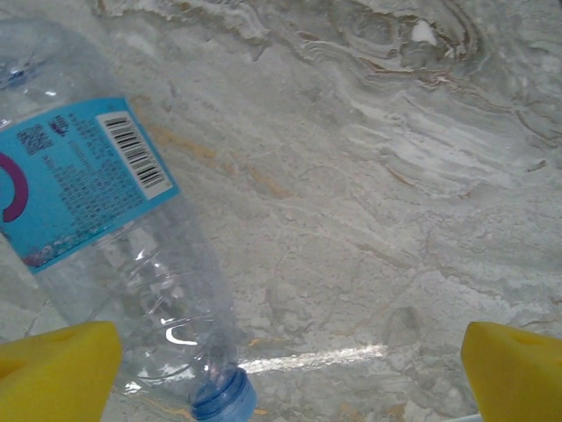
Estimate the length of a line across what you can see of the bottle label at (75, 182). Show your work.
Physical size ≈ 4.7 cm
Opposite edges: (39, 116), (104, 235)
Size in pixels = sqrt((104 - 39)^2 + (235 - 116)^2) = 136 px
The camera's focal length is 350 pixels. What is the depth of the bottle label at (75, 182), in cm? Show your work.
Depth = focal length * physical size / size in pixels = 350 * 4.7 / 136 = 12.1 cm
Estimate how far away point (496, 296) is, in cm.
27.2
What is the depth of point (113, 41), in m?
0.195
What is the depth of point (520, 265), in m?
0.280
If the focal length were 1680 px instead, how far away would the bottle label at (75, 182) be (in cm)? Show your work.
Depth = focal length * physical size / size in pixels = 1680 * 4.7 / 136 = 58.1 cm
